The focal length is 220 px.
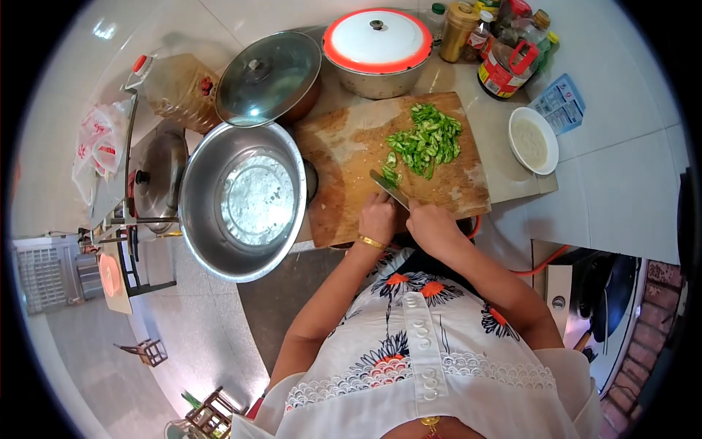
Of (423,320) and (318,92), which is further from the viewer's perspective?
(318,92)

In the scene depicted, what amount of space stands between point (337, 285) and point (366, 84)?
0.382 metres

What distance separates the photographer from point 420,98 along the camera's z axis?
0.429 metres

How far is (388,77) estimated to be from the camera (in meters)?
0.356

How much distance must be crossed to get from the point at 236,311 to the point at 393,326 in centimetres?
141.3

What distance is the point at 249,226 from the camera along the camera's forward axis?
496mm

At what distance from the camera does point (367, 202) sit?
391mm

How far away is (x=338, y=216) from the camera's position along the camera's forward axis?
46.1cm

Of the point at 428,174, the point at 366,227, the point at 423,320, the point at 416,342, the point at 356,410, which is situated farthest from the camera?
the point at 428,174

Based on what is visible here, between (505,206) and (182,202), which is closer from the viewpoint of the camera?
(182,202)

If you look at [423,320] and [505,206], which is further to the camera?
[505,206]

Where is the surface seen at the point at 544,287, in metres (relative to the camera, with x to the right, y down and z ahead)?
(0.667, 0.224, 0.545)

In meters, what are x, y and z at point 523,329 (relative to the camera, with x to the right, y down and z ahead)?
(0.232, 0.144, 0.212)

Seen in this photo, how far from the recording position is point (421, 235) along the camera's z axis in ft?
1.078

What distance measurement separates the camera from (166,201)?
431 mm

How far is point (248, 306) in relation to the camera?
48.88 inches

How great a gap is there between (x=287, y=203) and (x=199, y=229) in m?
0.251

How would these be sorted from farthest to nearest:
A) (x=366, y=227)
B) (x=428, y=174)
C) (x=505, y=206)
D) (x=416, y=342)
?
(x=505, y=206)
(x=428, y=174)
(x=366, y=227)
(x=416, y=342)

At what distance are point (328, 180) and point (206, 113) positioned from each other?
0.351m

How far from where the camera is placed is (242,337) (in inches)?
49.39

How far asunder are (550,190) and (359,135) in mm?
516

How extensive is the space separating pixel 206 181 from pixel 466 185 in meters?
0.623

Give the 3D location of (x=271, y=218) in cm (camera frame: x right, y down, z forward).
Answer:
(-18.6, -1.2, 48.8)
